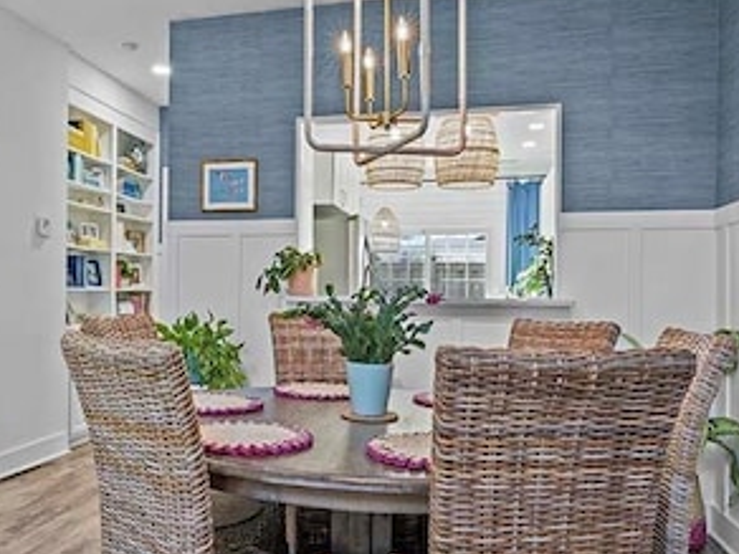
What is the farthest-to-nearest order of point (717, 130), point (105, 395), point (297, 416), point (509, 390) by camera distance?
1. point (717, 130)
2. point (297, 416)
3. point (105, 395)
4. point (509, 390)

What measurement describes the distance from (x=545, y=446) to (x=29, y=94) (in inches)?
170

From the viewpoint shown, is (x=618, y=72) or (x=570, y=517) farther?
(x=618, y=72)

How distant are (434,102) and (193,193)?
4.72ft

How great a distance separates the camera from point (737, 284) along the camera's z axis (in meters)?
3.77

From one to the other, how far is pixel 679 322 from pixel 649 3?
1559mm

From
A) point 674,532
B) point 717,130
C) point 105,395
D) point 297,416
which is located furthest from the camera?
point 717,130

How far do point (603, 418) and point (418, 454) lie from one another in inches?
19.3

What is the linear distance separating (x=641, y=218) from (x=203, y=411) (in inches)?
109

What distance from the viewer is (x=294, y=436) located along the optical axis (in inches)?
71.0

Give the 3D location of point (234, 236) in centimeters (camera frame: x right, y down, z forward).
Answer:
(-79, -23, 460)

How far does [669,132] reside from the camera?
4.21 m

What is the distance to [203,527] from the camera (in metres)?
1.37

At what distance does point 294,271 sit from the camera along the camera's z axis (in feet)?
14.4

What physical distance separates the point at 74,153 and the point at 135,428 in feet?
14.6

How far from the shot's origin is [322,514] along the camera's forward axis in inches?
107

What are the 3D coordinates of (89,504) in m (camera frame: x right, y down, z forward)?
(-1.41, 1.15, 3.85)

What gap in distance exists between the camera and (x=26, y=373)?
4598mm

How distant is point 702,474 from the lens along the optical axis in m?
3.89

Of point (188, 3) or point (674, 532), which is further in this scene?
point (188, 3)

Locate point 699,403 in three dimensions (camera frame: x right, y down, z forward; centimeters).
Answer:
(72, 29, 190)

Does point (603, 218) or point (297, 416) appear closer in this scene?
point (297, 416)

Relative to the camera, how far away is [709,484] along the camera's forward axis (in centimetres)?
388
